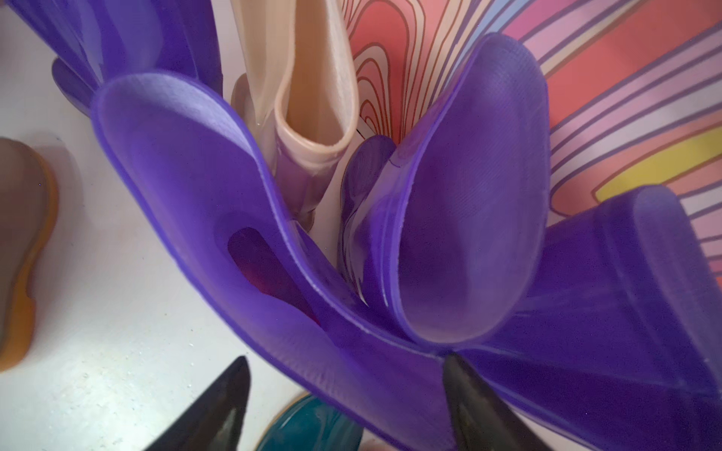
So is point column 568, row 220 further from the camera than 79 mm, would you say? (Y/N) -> Y
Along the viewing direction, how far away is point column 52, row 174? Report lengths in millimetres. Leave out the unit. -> 312
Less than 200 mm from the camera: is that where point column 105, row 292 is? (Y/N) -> N
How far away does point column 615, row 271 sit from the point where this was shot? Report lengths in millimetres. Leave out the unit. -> 132
